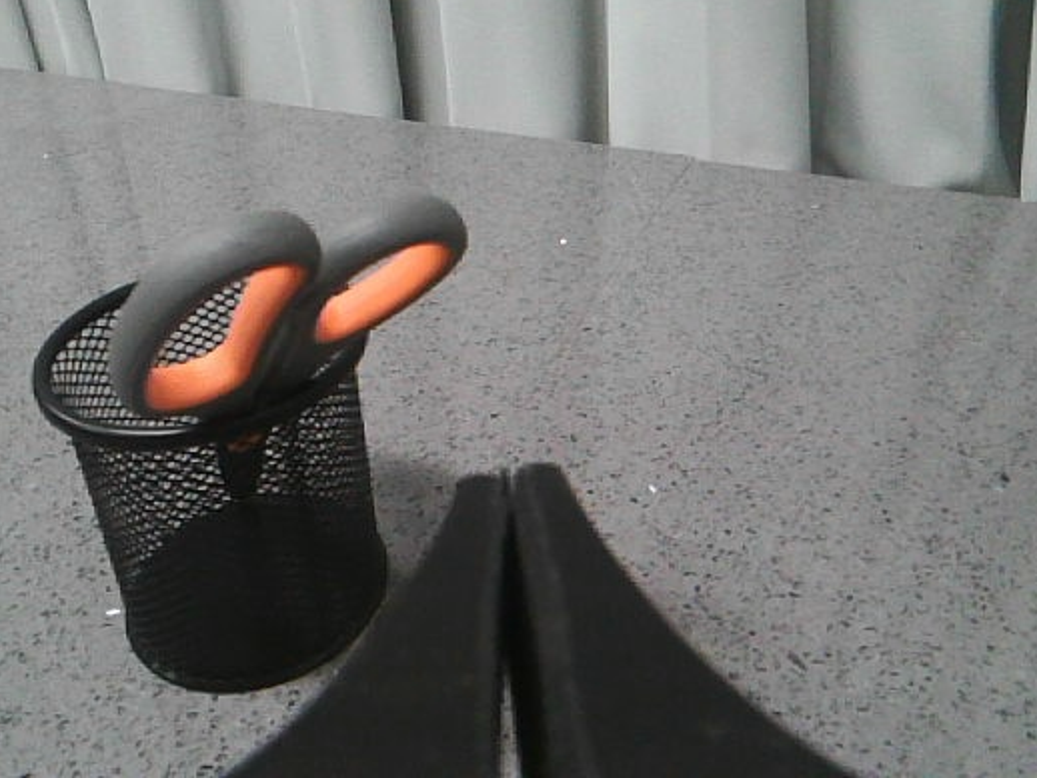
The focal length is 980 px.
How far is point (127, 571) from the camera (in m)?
0.28
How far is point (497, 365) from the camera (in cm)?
42.9
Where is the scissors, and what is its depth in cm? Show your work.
Location: (313, 297)
Opposite edges: (110, 374), (458, 215)
Size in pixels = sqrt((458 - 110)**2 + (374 - 215)**2) = 383 px
True size ~ 8.4 cm
Depth = focal length * true size / size in pixels = 980 * 8.4 / 383 = 21.5 cm
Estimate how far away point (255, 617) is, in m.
0.28
